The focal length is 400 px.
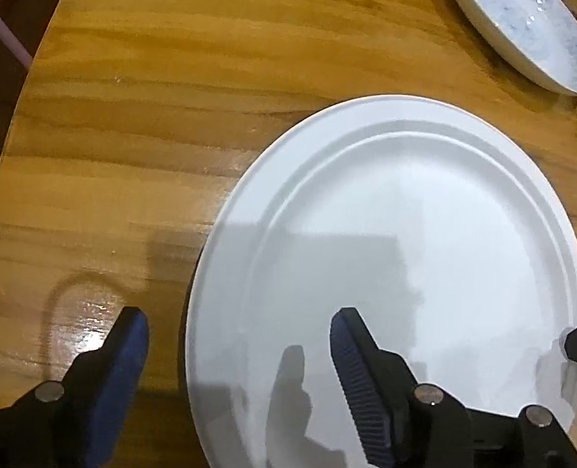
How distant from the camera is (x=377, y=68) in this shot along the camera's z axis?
0.690ft

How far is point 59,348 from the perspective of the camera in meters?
0.13

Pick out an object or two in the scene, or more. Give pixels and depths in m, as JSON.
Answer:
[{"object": "large white plate", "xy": [403, 244], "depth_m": 0.179}, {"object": "round wooden table", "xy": [211, 38], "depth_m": 0.187}]

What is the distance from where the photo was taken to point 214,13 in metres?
0.19

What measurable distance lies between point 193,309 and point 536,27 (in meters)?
0.37

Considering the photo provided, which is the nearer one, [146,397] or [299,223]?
[146,397]

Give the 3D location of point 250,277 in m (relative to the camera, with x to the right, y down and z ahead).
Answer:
(-0.014, 0.016, 0.146)

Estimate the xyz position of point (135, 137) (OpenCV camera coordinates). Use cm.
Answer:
(-6.8, -4.3, 16.3)

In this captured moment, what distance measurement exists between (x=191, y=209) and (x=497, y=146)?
165 millimetres

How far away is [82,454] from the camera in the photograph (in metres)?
0.06

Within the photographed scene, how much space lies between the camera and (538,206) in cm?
19.6

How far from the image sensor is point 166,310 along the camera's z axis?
14.9 centimetres

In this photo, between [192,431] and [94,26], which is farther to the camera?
[94,26]

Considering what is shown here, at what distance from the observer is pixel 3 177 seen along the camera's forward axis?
0.466 ft

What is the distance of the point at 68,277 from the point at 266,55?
0.478ft

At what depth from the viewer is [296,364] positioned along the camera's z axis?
152 millimetres

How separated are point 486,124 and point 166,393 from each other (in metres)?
0.21

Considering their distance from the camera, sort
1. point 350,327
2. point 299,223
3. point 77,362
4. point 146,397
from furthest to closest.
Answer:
point 299,223 > point 146,397 > point 350,327 > point 77,362
